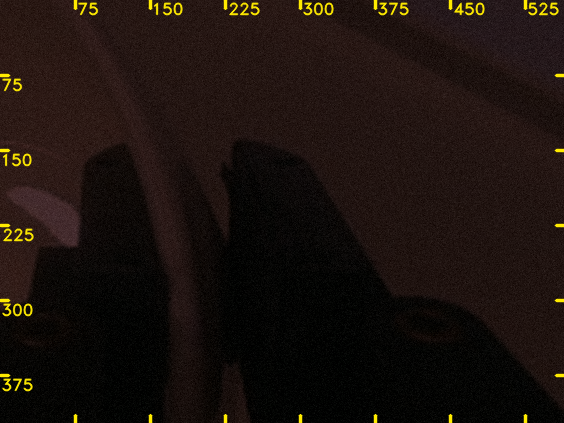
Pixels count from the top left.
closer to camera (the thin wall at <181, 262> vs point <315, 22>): the thin wall at <181, 262>
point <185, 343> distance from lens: 2.9 inches
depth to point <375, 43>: 9.9 inches
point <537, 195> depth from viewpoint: 9.2 inches
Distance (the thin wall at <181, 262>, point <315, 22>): 7.7 inches
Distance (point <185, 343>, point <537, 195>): 7.1 inches
